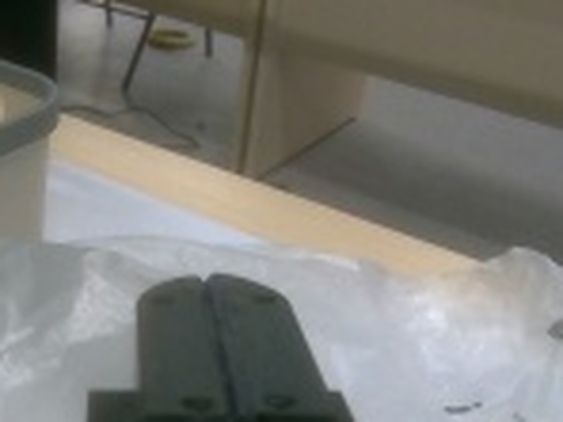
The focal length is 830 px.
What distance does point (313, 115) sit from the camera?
216.8cm

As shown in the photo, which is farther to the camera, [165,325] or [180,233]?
[180,233]

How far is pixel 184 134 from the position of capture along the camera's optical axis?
2.245m

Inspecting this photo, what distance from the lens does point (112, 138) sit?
0.591 metres

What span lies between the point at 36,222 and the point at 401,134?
2010 mm

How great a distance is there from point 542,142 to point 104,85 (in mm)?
1241

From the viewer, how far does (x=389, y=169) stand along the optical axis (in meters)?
2.184

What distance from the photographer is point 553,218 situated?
6.805 ft

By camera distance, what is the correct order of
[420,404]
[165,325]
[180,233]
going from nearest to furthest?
[165,325]
[420,404]
[180,233]

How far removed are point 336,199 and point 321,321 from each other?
5.406 feet

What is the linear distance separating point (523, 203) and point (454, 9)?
65.9cm

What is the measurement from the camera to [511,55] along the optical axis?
1615 millimetres

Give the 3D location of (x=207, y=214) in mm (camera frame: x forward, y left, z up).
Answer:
(505, 46, -3)

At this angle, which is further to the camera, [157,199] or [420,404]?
[157,199]

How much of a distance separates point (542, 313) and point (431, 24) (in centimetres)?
135.7

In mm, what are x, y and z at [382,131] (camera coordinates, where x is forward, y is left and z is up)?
(2375, -261, 213)

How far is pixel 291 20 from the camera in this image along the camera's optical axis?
1785mm

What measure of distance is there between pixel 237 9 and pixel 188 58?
3.027ft

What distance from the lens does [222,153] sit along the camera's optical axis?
2160 millimetres

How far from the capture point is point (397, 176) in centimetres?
214.8

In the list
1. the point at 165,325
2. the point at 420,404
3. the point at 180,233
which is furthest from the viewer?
the point at 180,233

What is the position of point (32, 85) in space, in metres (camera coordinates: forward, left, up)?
(0.417, 0.128, 0.065)
